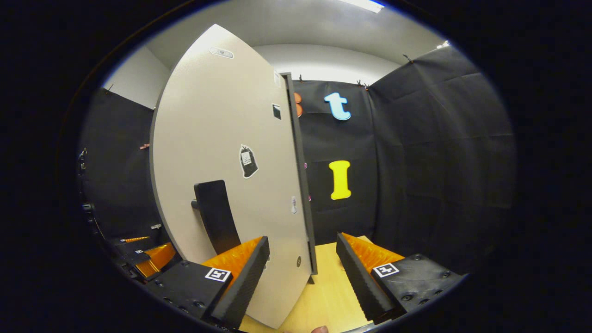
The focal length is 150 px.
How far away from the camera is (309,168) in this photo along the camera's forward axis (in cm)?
88.4

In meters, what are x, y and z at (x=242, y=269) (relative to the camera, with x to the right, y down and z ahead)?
(-0.038, 0.076, 0.075)

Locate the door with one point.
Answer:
[222, 138]

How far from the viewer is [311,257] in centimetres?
43.4

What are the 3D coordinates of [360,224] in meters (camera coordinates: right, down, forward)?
(0.460, 0.446, 0.954)

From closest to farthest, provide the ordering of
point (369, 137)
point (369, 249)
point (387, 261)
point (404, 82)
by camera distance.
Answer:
1. point (387, 261)
2. point (369, 249)
3. point (404, 82)
4. point (369, 137)

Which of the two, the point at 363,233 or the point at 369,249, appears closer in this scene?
the point at 369,249

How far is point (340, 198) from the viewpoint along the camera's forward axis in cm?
92.4

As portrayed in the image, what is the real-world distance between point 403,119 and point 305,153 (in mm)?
658

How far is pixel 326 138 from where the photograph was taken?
0.894 metres

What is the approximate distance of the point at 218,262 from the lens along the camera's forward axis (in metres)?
0.078

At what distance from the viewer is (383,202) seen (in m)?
0.907

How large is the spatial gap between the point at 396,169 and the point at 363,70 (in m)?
1.204

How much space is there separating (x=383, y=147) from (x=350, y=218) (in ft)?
1.961

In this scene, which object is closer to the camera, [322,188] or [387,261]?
[387,261]

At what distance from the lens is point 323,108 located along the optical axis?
890 millimetres

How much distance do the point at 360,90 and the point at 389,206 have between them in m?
0.995

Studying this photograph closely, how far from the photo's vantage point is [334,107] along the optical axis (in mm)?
900
